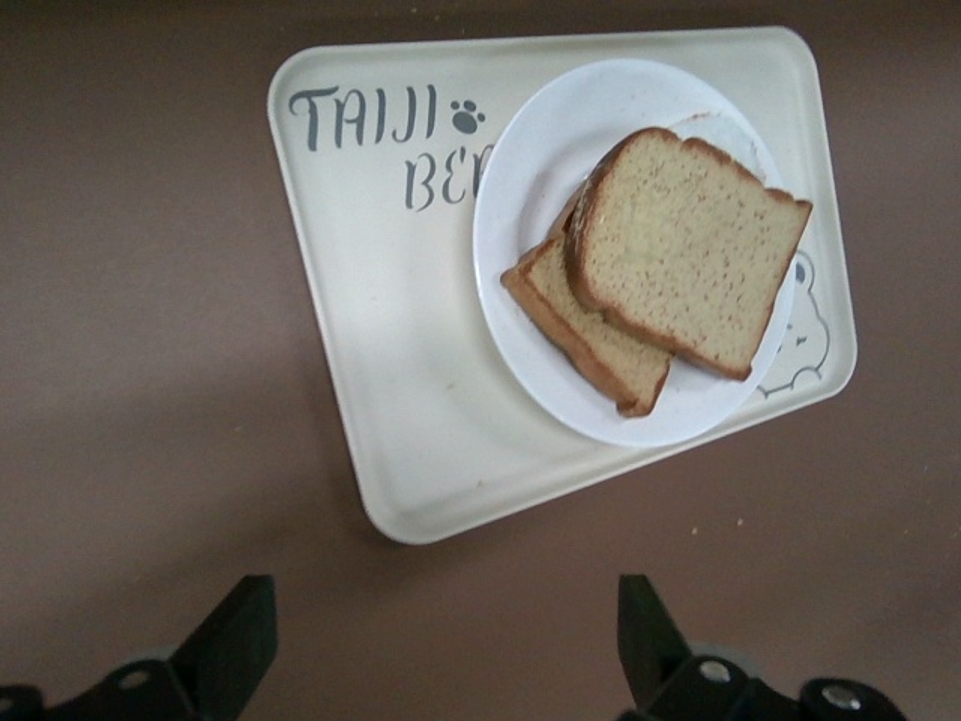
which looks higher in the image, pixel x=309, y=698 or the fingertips In the image, the fingertips appear higher than pixel x=309, y=698.
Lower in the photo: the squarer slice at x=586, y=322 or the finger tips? In the photo, the finger tips appear lower than the squarer slice at x=586, y=322.
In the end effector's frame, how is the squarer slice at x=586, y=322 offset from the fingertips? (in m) It's 0.066 m right, 0.073 m up and 0.165 m forward in the gripper's frame.
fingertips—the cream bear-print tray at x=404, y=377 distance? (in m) The cream bear-print tray at x=404, y=377 is 0.173 m away.
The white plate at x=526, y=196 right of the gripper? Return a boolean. true
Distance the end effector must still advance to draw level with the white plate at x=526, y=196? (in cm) That'd be 17.8 cm.
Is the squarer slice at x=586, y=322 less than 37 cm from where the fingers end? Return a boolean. true
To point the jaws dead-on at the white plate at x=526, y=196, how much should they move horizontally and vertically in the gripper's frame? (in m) To center the white plate at x=526, y=196 on the tool axis, the gripper moves 0.033 m right and 0.144 m up.
